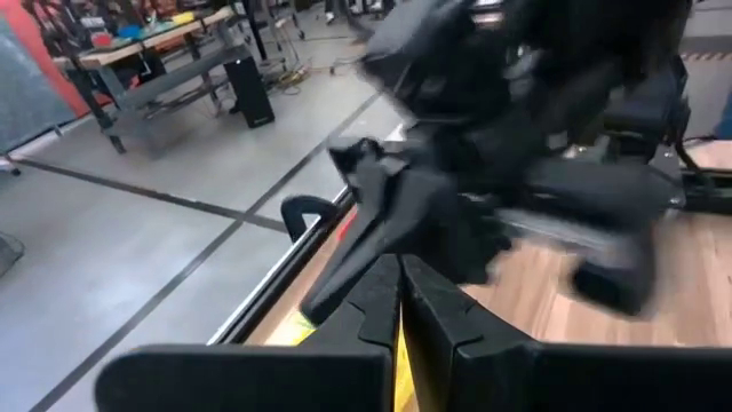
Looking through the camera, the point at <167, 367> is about 34 mm away.
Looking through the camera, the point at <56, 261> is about 2212 mm away.
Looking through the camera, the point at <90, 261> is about 2146 mm away.
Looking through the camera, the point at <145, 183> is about 2815 mm away.
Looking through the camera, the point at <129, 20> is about 2868 mm away.
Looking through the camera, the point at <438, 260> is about 159 mm away.
